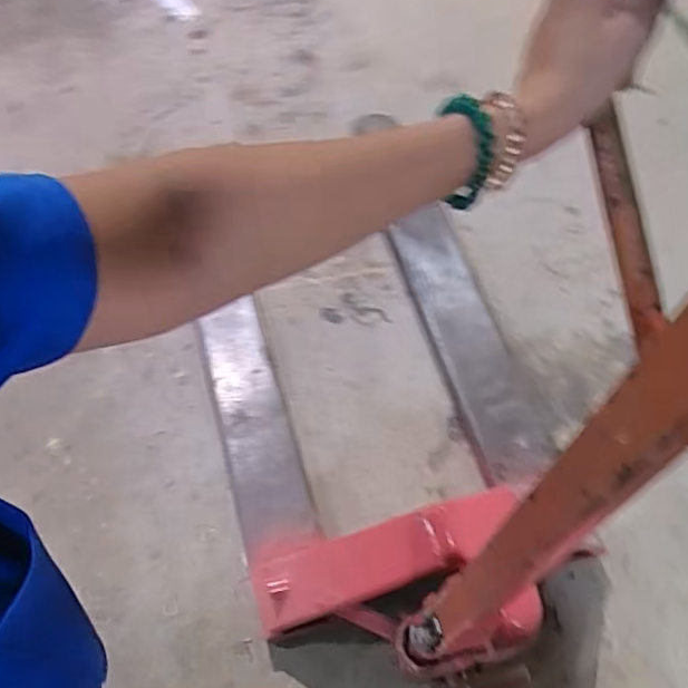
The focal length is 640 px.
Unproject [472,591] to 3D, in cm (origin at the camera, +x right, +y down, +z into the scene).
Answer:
(13.2, 26.1, 64.6)

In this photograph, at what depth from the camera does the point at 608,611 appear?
1242mm

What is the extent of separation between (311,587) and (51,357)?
2.710 feet

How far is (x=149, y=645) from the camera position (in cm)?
108.9

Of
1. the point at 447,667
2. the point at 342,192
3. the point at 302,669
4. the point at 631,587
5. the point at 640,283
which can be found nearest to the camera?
the point at 342,192

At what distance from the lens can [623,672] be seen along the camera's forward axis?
119.6 cm

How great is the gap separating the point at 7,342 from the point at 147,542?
103.0 centimetres

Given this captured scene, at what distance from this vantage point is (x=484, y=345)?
1484 mm

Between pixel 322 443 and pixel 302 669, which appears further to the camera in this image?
pixel 322 443

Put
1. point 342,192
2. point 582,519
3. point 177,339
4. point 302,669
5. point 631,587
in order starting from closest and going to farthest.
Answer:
point 342,192 → point 582,519 → point 302,669 → point 631,587 → point 177,339

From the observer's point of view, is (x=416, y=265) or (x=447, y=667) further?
(x=416, y=265)

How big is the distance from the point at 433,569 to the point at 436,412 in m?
0.604

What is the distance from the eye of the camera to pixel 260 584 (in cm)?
108.6

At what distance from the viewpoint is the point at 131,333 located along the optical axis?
311mm

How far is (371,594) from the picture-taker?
3.050ft

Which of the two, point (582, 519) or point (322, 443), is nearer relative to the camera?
point (582, 519)

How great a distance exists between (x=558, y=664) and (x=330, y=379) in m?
0.737

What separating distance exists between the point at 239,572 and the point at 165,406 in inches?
15.39

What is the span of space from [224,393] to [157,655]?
52.8 centimetres

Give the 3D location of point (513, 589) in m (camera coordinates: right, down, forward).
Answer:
(0.154, 0.228, 0.573)

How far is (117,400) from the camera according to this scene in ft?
4.334

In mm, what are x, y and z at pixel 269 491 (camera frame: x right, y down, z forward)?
(-150, 299, 1231)

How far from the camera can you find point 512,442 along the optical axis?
1.348m
